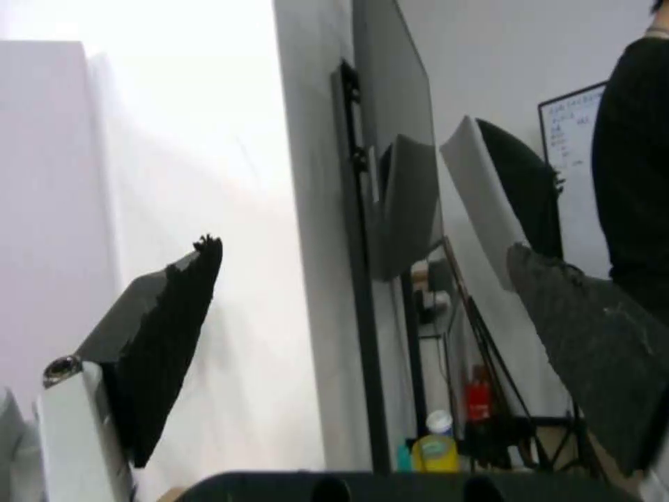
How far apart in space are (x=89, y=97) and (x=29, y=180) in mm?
260

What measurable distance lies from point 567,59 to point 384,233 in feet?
7.94

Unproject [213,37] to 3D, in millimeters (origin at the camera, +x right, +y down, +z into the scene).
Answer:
(-297, -389, 817)

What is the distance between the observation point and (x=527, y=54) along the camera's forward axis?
2.42 m

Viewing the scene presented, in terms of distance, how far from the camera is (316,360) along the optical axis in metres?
0.78

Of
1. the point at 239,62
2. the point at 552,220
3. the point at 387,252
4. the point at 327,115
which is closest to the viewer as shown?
the point at 387,252

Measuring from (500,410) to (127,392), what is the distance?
2354 mm

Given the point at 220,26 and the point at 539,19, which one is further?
the point at 539,19

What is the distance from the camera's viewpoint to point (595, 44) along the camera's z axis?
2.24m

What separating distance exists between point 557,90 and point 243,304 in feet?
8.18

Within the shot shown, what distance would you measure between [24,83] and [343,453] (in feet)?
3.69

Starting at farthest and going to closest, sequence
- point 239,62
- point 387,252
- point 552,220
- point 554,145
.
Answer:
point 554,145 > point 552,220 > point 239,62 > point 387,252

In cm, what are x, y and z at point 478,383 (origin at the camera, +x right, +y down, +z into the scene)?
(93.0, 64.3, 224.2)

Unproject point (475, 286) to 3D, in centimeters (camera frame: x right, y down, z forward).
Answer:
(103.6, 19.1, 254.9)

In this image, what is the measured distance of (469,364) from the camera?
2.40 m

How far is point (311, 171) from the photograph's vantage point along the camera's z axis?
830 mm

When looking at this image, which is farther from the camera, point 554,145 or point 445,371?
point 554,145

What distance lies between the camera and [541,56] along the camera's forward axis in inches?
93.60

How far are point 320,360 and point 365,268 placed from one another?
0.631 feet

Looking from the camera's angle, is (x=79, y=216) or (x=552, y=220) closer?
(x=79, y=216)

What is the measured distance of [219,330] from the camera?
2.908ft

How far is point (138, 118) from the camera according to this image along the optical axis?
96.1 centimetres

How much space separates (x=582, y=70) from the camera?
2.28 metres
